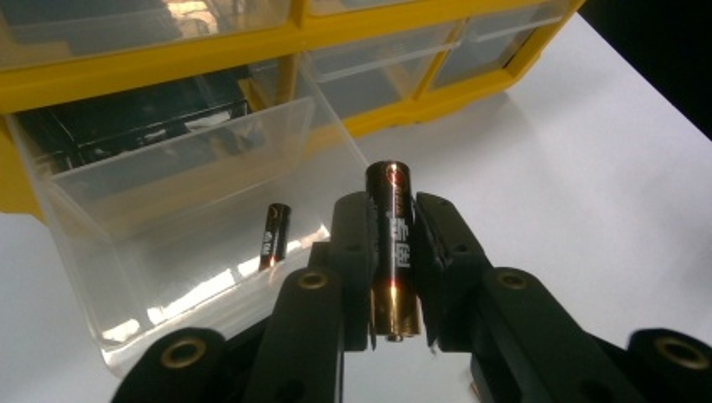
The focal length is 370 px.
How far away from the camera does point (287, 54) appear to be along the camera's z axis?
18.5 centimetres

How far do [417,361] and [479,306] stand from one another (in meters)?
0.185

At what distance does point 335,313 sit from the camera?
0.200 feet

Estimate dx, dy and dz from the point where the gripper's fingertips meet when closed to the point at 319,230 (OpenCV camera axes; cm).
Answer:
(-3.5, 1.3, 14.3)

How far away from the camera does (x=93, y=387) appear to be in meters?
0.188

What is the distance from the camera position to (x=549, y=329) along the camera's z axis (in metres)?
0.057

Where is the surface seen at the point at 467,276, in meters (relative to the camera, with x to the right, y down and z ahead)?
(0.023, 0.015, 0.074)

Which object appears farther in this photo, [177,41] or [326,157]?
[326,157]

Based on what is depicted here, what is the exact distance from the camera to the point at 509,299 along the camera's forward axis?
6.5cm

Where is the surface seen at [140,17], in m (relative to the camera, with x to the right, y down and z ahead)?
(-0.080, -0.068, 0.134)

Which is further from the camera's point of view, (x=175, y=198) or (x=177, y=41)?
(x=175, y=198)

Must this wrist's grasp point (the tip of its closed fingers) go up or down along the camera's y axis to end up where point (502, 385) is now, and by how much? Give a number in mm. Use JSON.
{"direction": "down", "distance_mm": 25}

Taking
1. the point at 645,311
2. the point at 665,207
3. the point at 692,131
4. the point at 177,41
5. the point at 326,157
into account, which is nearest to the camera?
the point at 177,41

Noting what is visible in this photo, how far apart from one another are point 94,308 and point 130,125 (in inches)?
5.86

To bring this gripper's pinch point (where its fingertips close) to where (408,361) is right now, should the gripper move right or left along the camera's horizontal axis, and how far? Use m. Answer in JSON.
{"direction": "right", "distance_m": 0.025}

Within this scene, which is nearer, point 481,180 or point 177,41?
point 177,41

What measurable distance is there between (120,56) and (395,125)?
8.25 inches

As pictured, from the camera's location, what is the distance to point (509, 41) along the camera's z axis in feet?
1.027

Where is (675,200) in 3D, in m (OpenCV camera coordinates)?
(0.329, -0.001, 0.372)

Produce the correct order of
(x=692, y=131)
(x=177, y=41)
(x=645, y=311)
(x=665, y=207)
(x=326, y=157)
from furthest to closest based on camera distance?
(x=692, y=131)
(x=665, y=207)
(x=645, y=311)
(x=326, y=157)
(x=177, y=41)

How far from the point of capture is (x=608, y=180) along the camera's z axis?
0.360m

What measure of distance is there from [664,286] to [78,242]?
42.4 cm

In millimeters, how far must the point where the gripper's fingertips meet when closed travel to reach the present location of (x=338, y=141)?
78

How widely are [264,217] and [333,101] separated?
0.091 m

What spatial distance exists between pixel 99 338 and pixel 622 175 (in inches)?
17.32

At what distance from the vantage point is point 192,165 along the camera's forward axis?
17.9 centimetres

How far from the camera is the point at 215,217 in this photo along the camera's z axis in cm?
24.1
